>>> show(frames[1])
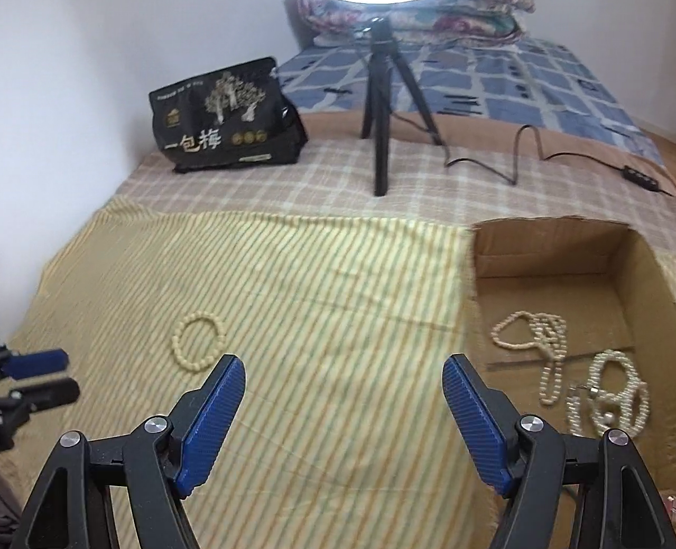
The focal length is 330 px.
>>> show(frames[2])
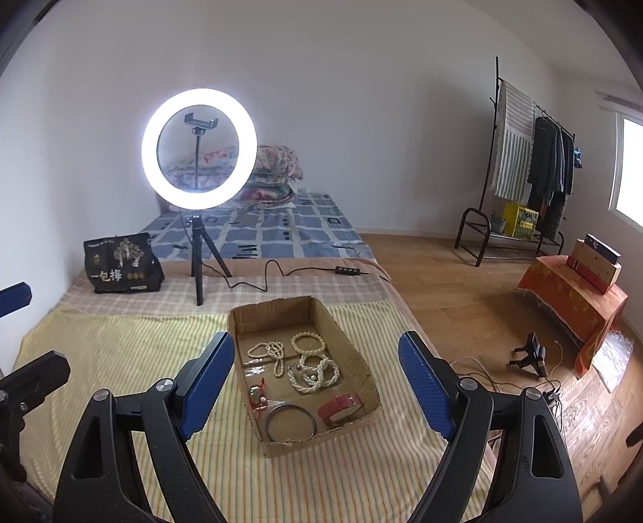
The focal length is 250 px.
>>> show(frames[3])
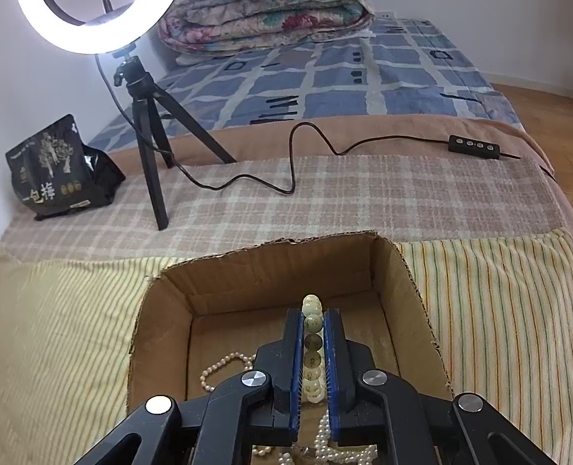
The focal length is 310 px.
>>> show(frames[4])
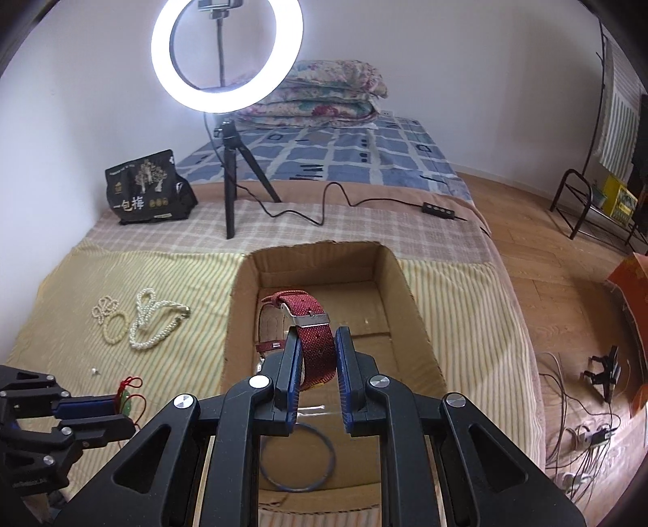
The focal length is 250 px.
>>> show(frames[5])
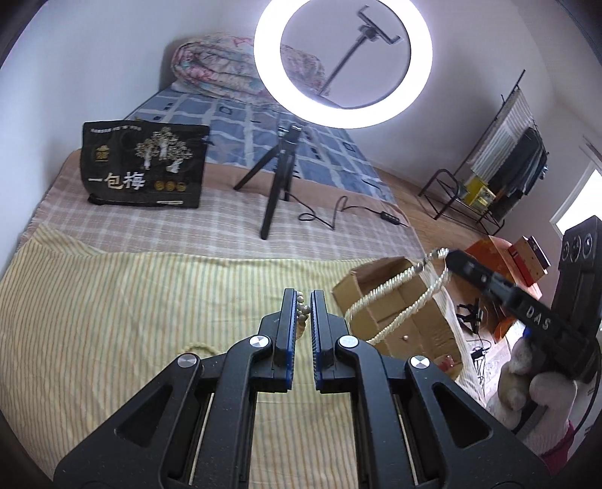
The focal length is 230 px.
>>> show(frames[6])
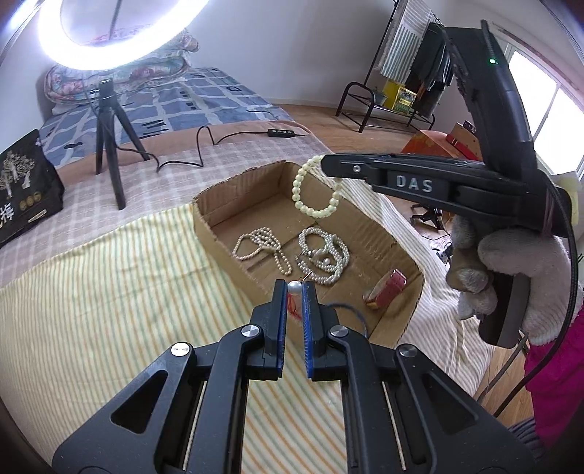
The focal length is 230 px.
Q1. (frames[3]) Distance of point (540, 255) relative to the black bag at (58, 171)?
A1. Around 62.2 cm

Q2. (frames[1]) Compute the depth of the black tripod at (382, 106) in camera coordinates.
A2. Around 31.7 cm

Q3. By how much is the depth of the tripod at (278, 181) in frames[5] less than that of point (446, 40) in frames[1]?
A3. 39.7 cm

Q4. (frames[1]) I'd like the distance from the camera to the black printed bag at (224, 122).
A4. Around 40.0 cm

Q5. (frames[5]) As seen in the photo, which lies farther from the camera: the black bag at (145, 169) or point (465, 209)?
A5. Point (465, 209)

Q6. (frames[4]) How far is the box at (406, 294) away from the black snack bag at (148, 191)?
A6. Around 52.5 cm

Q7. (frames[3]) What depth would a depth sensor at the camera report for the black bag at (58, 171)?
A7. Around 38.5 cm

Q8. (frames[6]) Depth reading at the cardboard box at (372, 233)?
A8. Around 29.2 cm

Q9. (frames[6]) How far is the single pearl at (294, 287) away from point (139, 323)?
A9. Around 18.6 cm

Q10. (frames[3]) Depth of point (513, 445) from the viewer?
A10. Around 4.2 cm

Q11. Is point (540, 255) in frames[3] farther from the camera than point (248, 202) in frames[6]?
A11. Nope

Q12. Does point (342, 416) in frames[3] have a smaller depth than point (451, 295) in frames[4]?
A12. Yep

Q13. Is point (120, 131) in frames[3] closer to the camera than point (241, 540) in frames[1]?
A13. Nope

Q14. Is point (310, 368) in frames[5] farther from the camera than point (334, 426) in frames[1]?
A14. Yep

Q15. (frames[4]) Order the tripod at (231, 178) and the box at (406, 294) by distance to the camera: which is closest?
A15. The box

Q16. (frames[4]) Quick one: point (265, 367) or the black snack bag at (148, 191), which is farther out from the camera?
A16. The black snack bag at (148, 191)

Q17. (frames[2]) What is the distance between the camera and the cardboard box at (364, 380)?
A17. Around 33.1 cm

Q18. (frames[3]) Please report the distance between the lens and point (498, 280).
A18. Around 20.4 cm

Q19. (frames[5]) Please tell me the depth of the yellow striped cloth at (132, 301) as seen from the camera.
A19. Around 23.4 cm

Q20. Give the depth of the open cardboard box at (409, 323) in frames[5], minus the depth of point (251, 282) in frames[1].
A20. 9.5 cm

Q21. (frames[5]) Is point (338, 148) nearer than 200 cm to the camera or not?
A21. Yep

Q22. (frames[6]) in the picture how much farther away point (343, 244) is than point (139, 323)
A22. Around 13.6 cm

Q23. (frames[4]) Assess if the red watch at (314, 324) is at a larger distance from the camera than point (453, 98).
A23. Nope

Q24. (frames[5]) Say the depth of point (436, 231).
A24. Around 158.3 cm

